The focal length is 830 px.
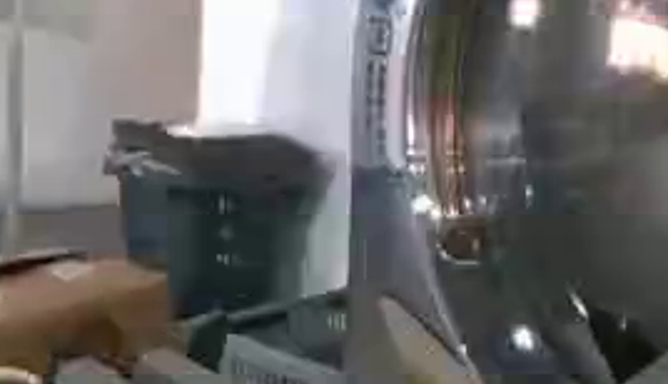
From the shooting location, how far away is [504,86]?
1.720 feet

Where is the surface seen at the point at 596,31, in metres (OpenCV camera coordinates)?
(0.169, -0.103, 0.516)

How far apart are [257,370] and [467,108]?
707 millimetres

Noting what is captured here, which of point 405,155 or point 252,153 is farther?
point 252,153

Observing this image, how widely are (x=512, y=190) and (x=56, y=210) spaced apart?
117.22 inches

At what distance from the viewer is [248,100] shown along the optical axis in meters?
1.99

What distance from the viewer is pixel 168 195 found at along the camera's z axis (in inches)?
68.98

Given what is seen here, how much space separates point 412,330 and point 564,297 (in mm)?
101

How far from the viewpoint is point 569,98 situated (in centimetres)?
52.6

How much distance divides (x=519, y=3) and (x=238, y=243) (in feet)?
4.59

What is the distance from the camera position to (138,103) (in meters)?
3.42

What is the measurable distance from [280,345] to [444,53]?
0.77 meters

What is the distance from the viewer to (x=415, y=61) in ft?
1.60

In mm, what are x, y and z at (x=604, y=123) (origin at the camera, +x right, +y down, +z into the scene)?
(176, -44, 525)

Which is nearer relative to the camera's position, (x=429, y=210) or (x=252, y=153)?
(x=429, y=210)

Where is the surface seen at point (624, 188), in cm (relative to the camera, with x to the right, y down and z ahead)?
(18.8, -0.3, 52.7)

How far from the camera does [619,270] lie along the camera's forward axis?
0.53 m

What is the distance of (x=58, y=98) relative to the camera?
10.572ft

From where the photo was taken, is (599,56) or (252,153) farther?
(252,153)

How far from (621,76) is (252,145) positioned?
1334 mm

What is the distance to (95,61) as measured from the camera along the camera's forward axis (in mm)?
3277
